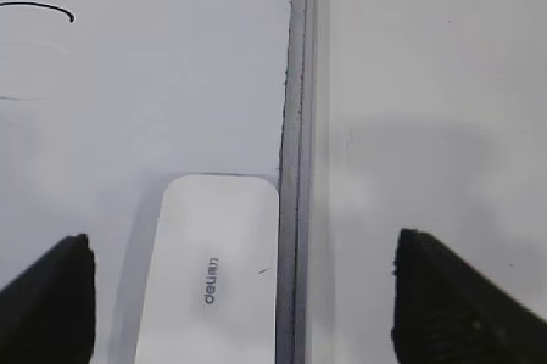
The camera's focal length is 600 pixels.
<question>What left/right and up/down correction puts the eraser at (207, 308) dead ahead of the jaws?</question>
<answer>left: 1.4 centimetres, then down: 10.6 centimetres</answer>
